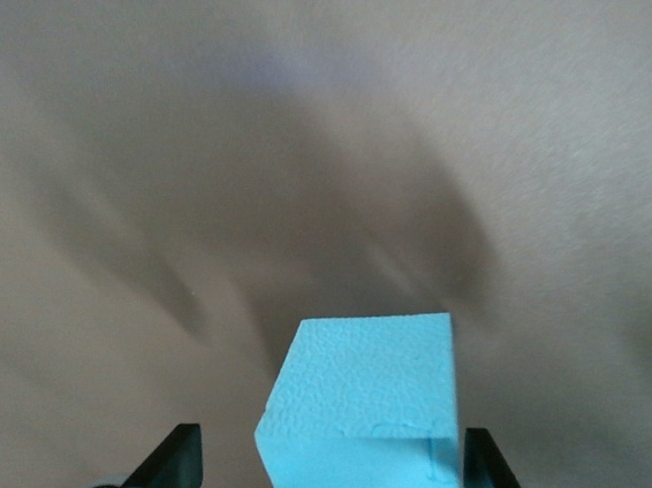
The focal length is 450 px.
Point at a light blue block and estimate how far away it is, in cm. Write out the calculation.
Pixel: (356, 432)
Opposite edges: (256, 440), (457, 432)
Apparent size = √((457 − 256)² + (440 − 432)²) = 201 px
Actual size ≈ 5.6 cm
Depth = focal length × actual size ÷ apparent size = 450 × 5.6 ÷ 201 = 12.5 cm
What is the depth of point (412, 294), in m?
0.164
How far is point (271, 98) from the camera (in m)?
0.137
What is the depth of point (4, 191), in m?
0.166
